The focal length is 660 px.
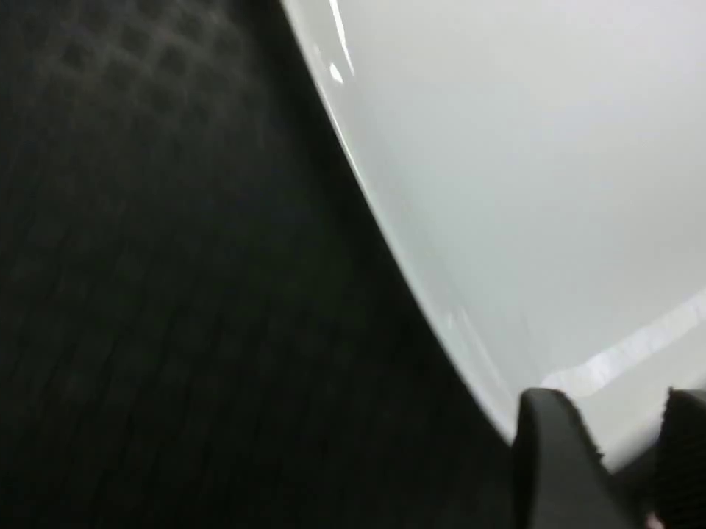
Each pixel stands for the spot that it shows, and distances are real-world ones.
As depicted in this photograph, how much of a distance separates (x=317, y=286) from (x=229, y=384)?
38mm

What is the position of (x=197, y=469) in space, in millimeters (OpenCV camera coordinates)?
(-44, 58, 188)

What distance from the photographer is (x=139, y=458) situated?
0.182m

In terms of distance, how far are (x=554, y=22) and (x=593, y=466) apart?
0.166m

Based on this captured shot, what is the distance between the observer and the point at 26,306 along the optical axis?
0.564 feet

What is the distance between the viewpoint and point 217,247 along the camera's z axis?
0.187 meters

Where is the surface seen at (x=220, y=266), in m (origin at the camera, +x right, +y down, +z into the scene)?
(-0.037, 0.001, 0.187)

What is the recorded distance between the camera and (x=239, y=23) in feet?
0.608

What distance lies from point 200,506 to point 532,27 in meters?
0.177

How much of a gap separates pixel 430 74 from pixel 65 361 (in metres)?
0.131

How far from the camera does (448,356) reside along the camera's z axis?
0.212m

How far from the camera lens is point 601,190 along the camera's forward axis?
22.5 centimetres

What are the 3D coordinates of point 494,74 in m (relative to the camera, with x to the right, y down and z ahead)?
(0.045, -0.060, 0.209)

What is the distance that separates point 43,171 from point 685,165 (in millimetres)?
208

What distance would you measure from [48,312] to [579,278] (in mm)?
163

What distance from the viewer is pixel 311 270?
7.69 inches

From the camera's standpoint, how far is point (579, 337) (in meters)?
0.221

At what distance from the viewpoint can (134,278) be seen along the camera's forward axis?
180mm
